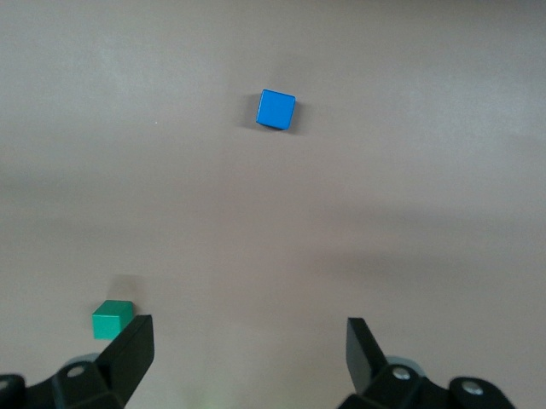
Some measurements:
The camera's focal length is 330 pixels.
To separate the blue block seen at 275,108 from the green cube seen at 113,315 by inserting the gripper between them, on which side of the green cube seen at 113,315 does it enter in the image, left or right?
[A] right
[B] left
[A]
If the arm must approach the blue block seen at 275,108 from the side without crossing over the green cube seen at 113,315 in the image, should it come from the left or right?
[A] left
[B] right
[B]
